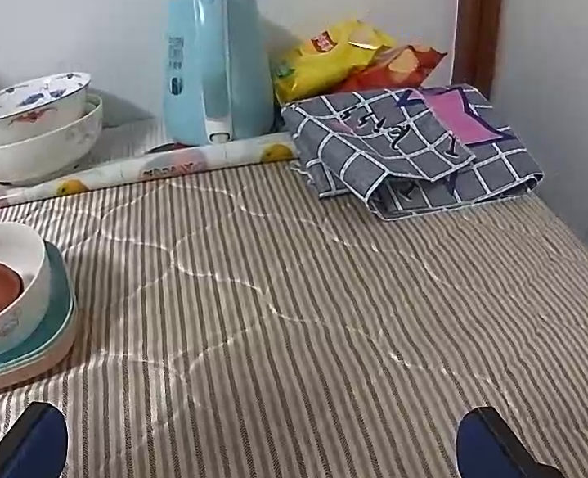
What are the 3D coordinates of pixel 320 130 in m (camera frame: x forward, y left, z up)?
(0.535, -0.030, 0.117)

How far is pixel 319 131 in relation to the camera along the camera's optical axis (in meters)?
0.535

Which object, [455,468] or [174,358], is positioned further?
[174,358]

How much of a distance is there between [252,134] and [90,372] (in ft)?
1.226

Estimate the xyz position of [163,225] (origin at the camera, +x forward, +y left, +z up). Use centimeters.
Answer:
(50.7, 13.4, 1.5)

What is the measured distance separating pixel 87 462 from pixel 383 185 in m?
0.389

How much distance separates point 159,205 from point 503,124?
0.430 m

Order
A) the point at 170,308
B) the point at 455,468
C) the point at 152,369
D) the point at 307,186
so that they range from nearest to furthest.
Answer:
the point at 455,468, the point at 152,369, the point at 170,308, the point at 307,186

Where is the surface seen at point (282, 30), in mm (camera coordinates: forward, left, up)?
(716, 14, 315)

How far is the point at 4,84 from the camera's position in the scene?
63.3 cm

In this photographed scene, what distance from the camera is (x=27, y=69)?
0.634 meters

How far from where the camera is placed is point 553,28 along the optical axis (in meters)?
0.604

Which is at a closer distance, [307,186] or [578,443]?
[578,443]

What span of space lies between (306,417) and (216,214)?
25.9cm

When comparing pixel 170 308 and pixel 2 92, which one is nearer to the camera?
pixel 170 308

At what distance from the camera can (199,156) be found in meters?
0.576

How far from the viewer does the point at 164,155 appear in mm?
568

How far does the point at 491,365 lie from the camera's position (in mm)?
362

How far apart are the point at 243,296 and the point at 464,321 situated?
19.0 cm

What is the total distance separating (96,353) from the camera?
372mm

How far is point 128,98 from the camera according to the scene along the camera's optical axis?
27.93 inches

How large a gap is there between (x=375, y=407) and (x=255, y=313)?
5.12 inches

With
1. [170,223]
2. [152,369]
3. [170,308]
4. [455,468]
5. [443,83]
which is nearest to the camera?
[455,468]
